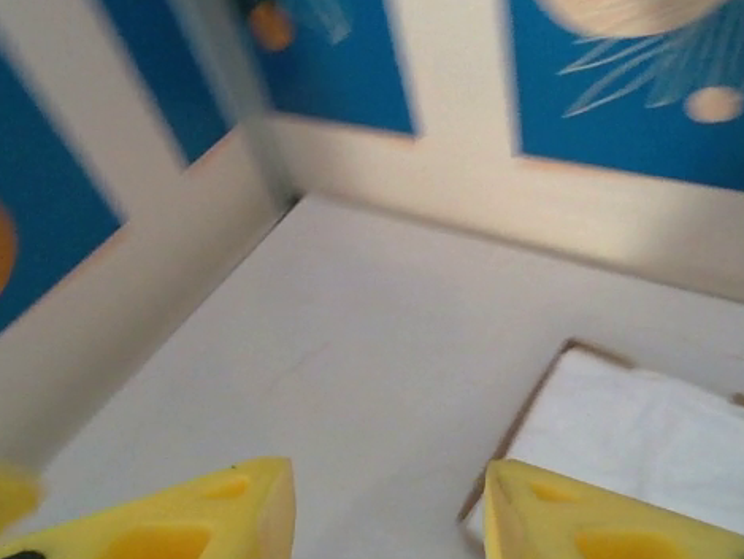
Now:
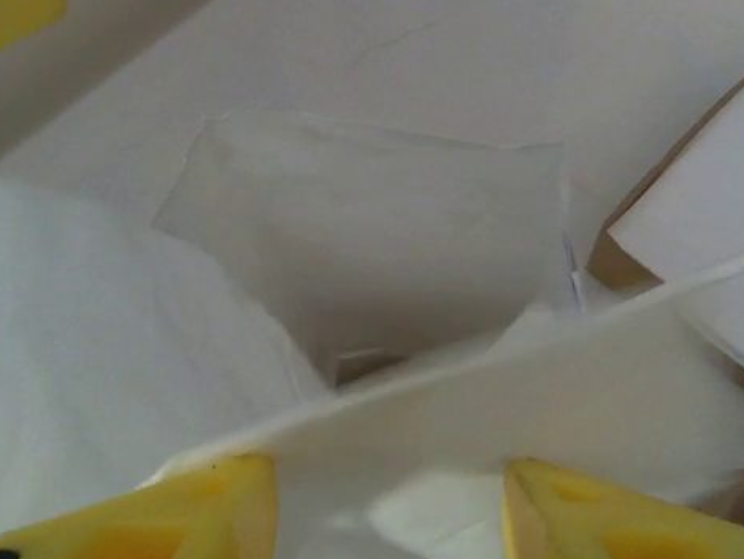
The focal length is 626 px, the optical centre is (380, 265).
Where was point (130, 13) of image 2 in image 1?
[91, 372]
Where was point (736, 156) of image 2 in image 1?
[557, 430]
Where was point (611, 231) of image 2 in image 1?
[465, 522]
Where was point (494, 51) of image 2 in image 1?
[376, 358]
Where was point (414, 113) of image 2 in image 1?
[318, 425]
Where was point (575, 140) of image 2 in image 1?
[446, 427]
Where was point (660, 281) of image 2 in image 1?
out of view
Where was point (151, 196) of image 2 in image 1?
hidden
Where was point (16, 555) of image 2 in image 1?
on the gripper
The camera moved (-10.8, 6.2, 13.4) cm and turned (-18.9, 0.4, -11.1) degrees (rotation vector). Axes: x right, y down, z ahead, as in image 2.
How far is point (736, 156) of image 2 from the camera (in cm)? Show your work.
Match in image 1: (557, 430)
Lens distortion: small
With the camera's turn undone = (557, 430) rotated by (18.9, -0.4, 11.1) degrees = (532, 250)
Shift in x = 532 - 736 = -204 px
Pixels from centre = 532 - 380 = 152 px
Depth = (focal length × move right - pixels from centre × move ahead) / shift = (626 × (-10.8) - 152 × 13.4) / (-204) = (-6760.8 - 2036.8) / (-204) = -8797.6 / (-204) = 43.1 cm
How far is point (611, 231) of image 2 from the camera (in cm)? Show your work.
Match in image 1: (465, 522)
Lens distortion: small
With the camera's turn undone = (465, 522) rotated by (18.9, -0.4, 11.1) degrees = (426, 313)
Shift in x = 426 - 611 = -185 px
Pixels from centre = 426 - 380 = 46 px
Depth = (focal length × move right - pixels from centre × move ahead) / shift = (626 × (-10.8) - 46 × 13.4) / (-185) = (-6760.8 - 616.4) / (-185) = -7377.2 / (-185) = 39.9 cm
